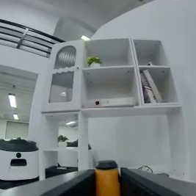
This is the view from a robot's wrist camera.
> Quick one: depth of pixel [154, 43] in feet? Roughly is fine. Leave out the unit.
3
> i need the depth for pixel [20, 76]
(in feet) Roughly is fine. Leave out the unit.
8
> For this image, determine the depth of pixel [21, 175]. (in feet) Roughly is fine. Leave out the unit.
3
